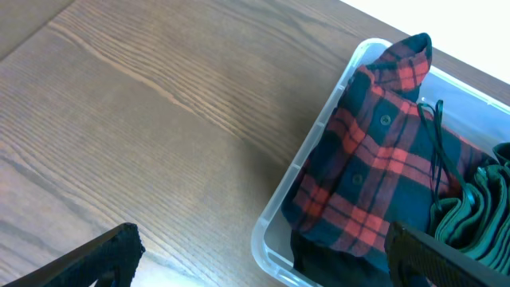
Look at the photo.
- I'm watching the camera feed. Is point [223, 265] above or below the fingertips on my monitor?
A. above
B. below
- B
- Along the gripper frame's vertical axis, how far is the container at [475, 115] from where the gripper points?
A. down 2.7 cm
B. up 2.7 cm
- A
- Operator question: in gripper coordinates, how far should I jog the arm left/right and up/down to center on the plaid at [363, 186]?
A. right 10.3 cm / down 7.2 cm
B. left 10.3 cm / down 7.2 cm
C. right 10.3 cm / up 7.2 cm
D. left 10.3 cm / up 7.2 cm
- A
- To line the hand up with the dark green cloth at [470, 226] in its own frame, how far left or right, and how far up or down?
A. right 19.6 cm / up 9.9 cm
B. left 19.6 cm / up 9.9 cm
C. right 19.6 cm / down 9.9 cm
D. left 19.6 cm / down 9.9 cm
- C
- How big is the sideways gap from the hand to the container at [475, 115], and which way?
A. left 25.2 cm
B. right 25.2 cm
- B
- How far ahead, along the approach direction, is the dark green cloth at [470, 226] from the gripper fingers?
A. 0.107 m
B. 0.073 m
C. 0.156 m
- A
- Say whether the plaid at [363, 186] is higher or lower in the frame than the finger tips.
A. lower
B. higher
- B
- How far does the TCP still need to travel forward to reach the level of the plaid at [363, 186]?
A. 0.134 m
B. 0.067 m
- A
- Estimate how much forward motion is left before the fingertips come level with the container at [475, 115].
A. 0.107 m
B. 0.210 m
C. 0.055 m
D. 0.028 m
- B
